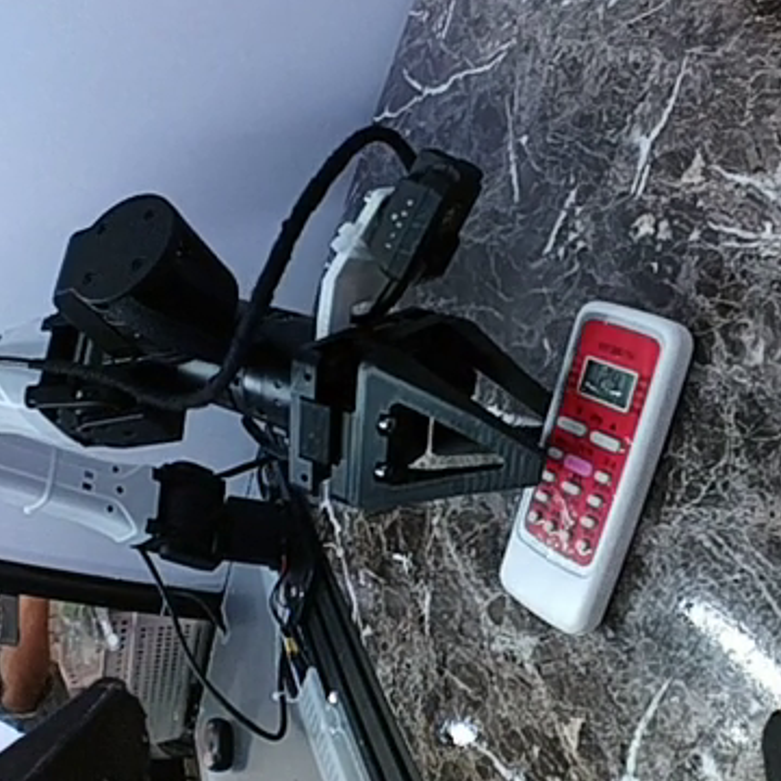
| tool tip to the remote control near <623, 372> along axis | 195mm. |
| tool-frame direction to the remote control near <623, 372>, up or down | Down. |
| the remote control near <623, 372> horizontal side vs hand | Right. |
